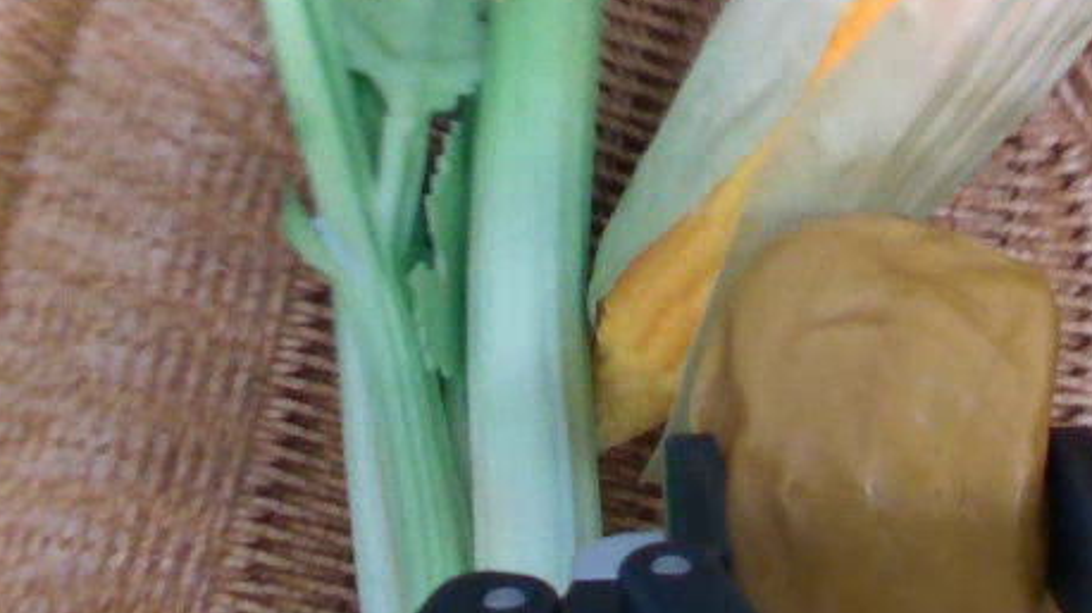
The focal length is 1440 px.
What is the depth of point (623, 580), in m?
0.14
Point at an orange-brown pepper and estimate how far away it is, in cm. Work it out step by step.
Pixel: (897, 466)
Opposite edges: (728, 473), (1043, 471)
Size in the image = √((1043 − 728)² + (473 − 471)²) = 315 px
Actual size ≈ 3.9 cm
Distance from the camera = focal length × actual size ÷ size in the image = 1440 × 3.9 ÷ 315 = 17.8 cm
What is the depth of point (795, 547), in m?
0.18
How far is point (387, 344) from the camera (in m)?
0.26
